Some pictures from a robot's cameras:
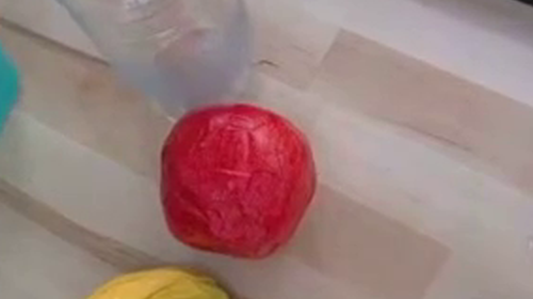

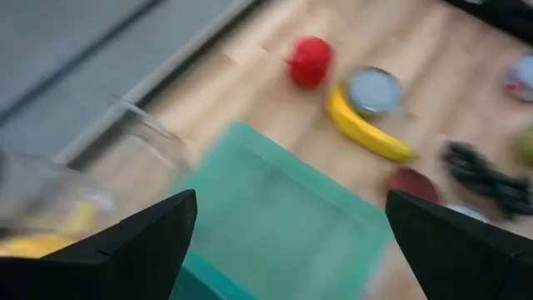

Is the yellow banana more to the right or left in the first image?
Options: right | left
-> left
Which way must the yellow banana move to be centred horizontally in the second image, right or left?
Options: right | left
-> left
